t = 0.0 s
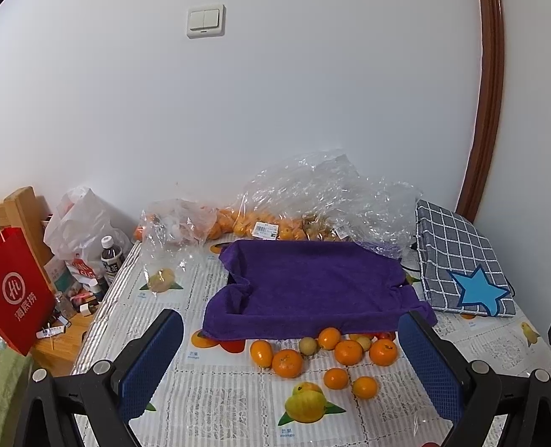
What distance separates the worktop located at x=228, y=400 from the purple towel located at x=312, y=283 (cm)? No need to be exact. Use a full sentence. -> The segment joining the worktop located at x=228, y=400 and the purple towel located at x=312, y=283 has a length of 27 centimetres.
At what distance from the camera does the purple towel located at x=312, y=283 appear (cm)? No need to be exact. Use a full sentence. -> The distance from the camera to the purple towel located at x=312, y=283 comes out to 48 centimetres.
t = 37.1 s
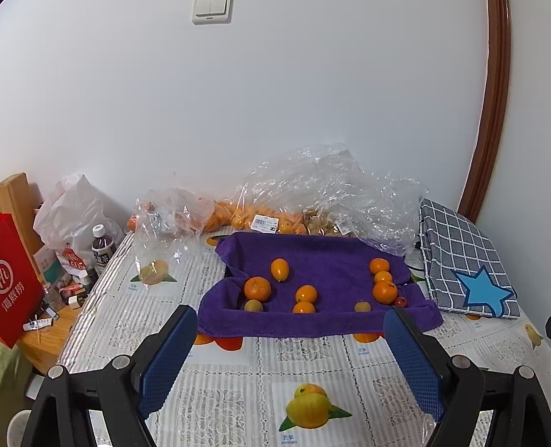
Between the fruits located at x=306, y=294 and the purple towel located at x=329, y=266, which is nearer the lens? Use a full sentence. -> Between the purple towel located at x=329, y=266 and the fruits located at x=306, y=294, the one that comes first in depth is the fruits.
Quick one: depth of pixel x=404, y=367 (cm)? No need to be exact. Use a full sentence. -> The distance between the lens and pixel x=404, y=367 is 8 centimetres.
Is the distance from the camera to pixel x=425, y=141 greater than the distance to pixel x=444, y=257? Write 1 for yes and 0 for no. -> 1
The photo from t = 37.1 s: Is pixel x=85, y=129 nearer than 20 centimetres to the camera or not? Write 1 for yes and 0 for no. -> 0
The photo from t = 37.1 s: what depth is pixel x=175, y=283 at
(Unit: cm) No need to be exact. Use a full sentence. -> Seen from the camera, pixel x=175, y=283 lies at a depth of 42 centimetres.
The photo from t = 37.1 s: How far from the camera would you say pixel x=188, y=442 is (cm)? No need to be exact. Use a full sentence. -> Measured from the camera, pixel x=188, y=442 is 19 centimetres away.
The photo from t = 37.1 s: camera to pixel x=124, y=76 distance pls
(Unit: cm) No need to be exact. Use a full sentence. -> The range from the camera to pixel x=124, y=76 is 49 centimetres.
